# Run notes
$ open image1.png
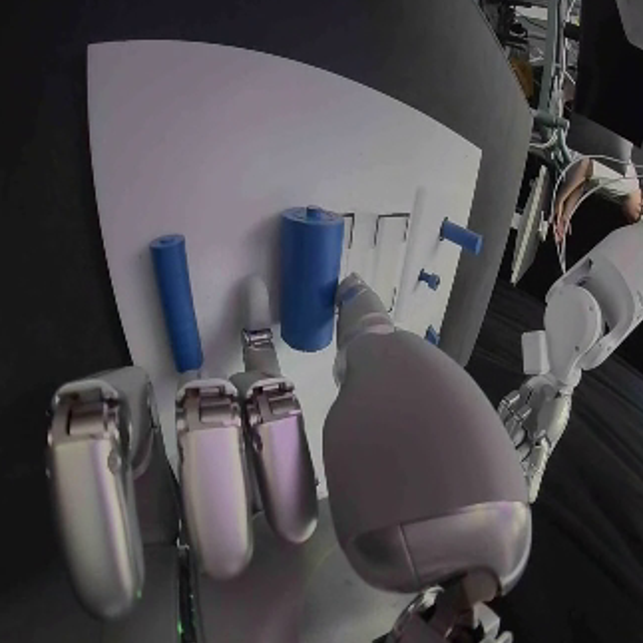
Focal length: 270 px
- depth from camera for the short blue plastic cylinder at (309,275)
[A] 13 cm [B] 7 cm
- [A]
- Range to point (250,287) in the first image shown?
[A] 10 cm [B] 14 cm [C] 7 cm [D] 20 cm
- [B]
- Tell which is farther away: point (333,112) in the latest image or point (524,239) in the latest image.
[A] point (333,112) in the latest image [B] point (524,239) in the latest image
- [B]
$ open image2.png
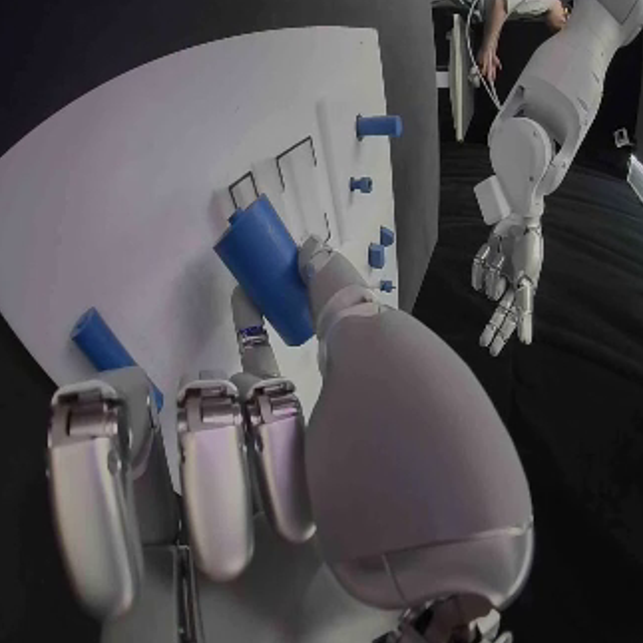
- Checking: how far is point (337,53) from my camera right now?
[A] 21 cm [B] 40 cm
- [A]
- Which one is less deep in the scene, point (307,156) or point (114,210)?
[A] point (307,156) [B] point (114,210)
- [B]
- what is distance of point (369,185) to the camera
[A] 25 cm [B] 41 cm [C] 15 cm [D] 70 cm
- [A]
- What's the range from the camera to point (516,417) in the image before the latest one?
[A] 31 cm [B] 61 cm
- [A]
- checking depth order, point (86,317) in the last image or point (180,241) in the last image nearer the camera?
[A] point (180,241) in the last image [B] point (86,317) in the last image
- [B]
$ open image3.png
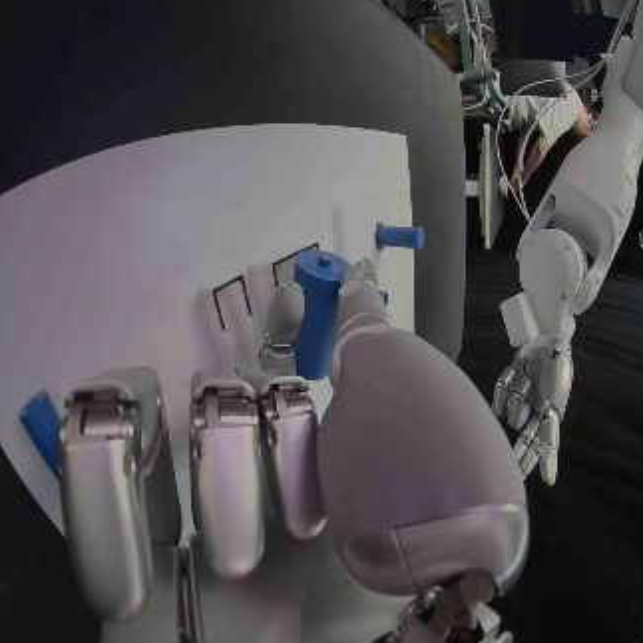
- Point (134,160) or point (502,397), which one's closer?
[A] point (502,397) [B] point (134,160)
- [B]
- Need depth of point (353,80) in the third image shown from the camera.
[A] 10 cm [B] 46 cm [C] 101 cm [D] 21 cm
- [D]
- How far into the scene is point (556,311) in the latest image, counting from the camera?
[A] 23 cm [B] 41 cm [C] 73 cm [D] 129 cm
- [A]
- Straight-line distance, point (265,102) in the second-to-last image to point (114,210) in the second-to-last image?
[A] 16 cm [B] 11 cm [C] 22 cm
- [B]
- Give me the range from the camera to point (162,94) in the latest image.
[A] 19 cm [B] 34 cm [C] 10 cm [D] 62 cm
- [C]
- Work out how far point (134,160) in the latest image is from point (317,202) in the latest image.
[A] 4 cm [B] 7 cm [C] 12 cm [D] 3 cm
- [C]
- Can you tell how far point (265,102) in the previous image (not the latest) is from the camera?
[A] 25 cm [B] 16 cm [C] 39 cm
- [B]
